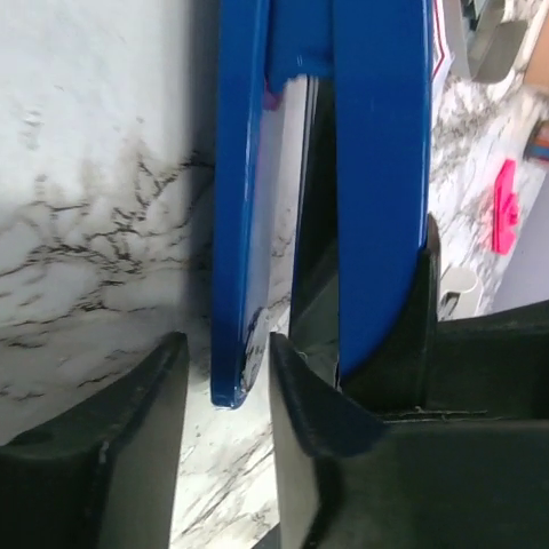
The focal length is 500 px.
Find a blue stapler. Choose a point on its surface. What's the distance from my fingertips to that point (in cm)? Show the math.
Where the fingertips would meet: pixel (226, 343), depth ≈ 14.9 cm
Blue stapler: pixel (351, 45), depth ≈ 10.3 cm
Ahead = object depth − fingertip depth = 10.3 − 14.9 = -4.6 cm
Right of the fingertips ≈ 2.8 cm
Down from the fingertips ≈ -6.8 cm
Distance = √(ahead² + right² + down²) = √((-4.6)² + 2.8² + (-6.8)²) = 8.7 cm
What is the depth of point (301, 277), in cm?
14.6
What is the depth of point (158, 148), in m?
0.115
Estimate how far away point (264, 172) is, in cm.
12.8
